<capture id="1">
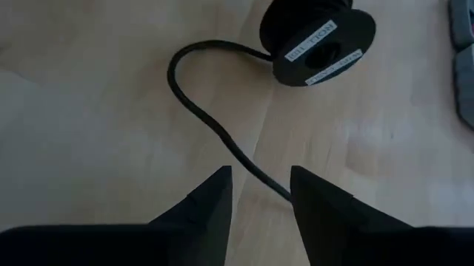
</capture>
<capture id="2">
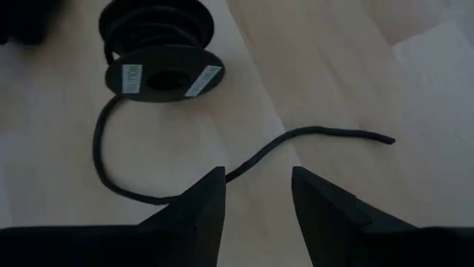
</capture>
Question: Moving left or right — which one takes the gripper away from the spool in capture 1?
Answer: left

